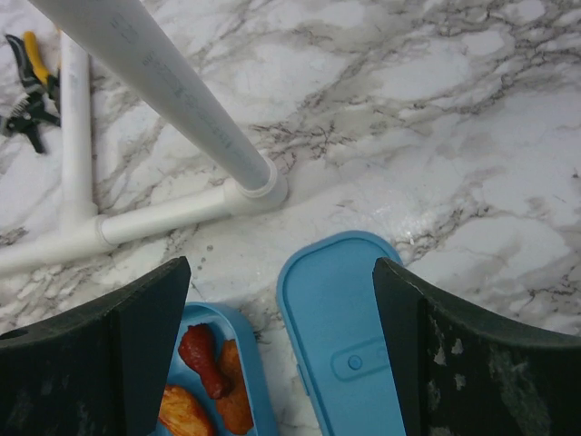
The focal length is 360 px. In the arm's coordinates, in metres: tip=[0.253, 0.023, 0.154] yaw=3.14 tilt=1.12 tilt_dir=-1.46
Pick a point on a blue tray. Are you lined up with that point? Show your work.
Blue tray: pixel (232, 324)
Where the gripper would land if lowered vertically: (330, 285)
Offset right in the picture ~ -0.065 m
Offset up in the picture ~ -0.027 m
Picture right, in the arm's axes = (cos(yaw), sin(yaw)) = (cos(3.14), sin(3.14)) = (-1.000, 0.002)
Picture up, in the arm's axes = (-sin(yaw), cos(yaw)) = (-0.002, -1.000)
Move = offset right * picture right + offset up * picture up = -0.065 * (-1.000, 0.002) + (-0.027) * (-0.002, -1.000) = (0.065, 0.027) m
Goal = tip + move = (0.253, 0.023) + (0.065, 0.027) = (0.318, 0.050) m
Distance to move = sqrt(0.065**2 + 0.027**2) = 0.070 m
Lined up (within 0.02 m)? 0.070 >= 0.02, so no
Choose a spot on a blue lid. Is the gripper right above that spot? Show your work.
Blue lid: pixel (325, 295)
Where the gripper would land if lowered vertically: (330, 285)
Offset right in the picture ~ -0.004 m
Offset up in the picture ~ -0.008 m
Picture right, in the arm's axes = (cos(yaw), sin(yaw)) = (cos(3.14), sin(3.14)) = (-1.000, 0.002)
Picture up, in the arm's axes = (-sin(yaw), cos(yaw)) = (-0.002, -1.000)
Move = offset right * picture right + offset up * picture up = -0.004 * (-1.000, 0.002) + (-0.008) * (-0.002, -1.000) = (0.004, 0.008) m
Goal = tip + move = (0.253, 0.023) + (0.004, 0.008) = (0.257, 0.031) m
Distance to move = sqrt(0.004**2 + 0.008**2) = 0.009 m
Lined up (within 0.02 m)? 0.009 < 0.02, so yes
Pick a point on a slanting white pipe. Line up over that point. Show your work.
Slanting white pipe: pixel (118, 31)
Where the gripper would land if lowered vertically: (330, 285)
Offset right in the picture ~ -0.033 m
Offset up in the picture ~ 0.069 m
Picture right, in the arm's axes = (cos(yaw), sin(yaw)) = (cos(3.14), sin(3.14)) = (-1.000, 0.002)
Picture up, in the arm's axes = (-sin(yaw), cos(yaw)) = (-0.002, -1.000)
Move = offset right * picture right + offset up * picture up = -0.033 * (-1.000, 0.002) + 0.069 * (-0.002, -1.000) = (0.033, -0.069) m
Goal = tip + move = (0.253, 0.023) + (0.033, -0.069) = (0.286, -0.046) m
Distance to move = sqrt(0.033**2 + (-0.069)**2) = 0.076 m
Already lined up (within 0.02 m)? 0.076 >= 0.02, so no
